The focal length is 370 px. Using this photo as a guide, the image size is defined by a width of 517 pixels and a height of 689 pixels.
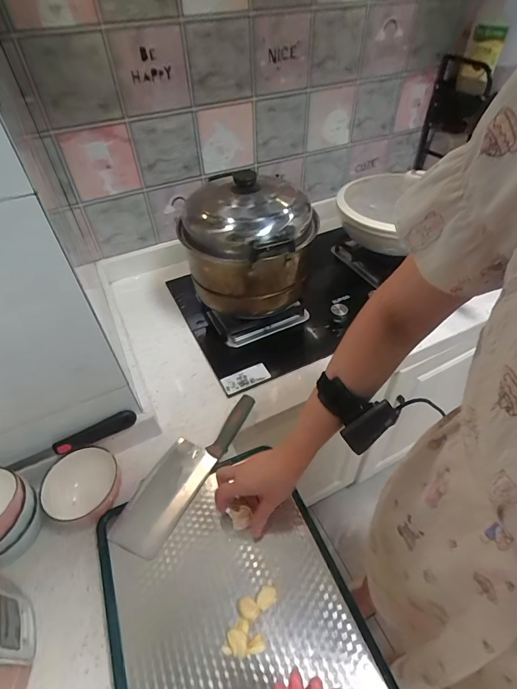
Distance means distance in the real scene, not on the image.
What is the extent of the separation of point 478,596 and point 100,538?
1.584 ft

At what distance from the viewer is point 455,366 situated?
3.067 ft

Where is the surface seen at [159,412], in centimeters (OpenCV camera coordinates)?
(-19.0, 13.2, 70.9)

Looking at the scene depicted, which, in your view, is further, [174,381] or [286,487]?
[174,381]

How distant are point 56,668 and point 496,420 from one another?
1.861ft

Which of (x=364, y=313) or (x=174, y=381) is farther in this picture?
(x=174, y=381)

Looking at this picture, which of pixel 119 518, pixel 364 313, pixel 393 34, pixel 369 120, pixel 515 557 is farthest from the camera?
pixel 369 120

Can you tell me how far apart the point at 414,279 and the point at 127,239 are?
0.806 meters

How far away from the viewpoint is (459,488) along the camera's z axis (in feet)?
1.257

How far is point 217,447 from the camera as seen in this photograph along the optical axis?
2.037 feet

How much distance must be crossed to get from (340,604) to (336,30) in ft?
3.882

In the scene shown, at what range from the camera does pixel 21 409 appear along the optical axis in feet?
1.699

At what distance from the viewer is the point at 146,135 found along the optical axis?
83.8cm

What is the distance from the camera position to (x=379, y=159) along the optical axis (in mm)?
1156

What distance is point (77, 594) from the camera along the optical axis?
511mm

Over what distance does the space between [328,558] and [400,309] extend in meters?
0.347

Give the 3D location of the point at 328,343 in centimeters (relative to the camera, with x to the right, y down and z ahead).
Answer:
(28.1, -0.4, 147.2)

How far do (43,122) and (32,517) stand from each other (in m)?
0.746

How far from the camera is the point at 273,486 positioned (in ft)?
1.561

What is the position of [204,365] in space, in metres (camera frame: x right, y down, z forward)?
(-0.115, 0.045, 0.788)

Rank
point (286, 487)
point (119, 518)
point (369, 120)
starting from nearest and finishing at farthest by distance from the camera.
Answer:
point (286, 487)
point (119, 518)
point (369, 120)

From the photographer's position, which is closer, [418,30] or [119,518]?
[119,518]

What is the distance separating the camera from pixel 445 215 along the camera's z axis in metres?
0.292
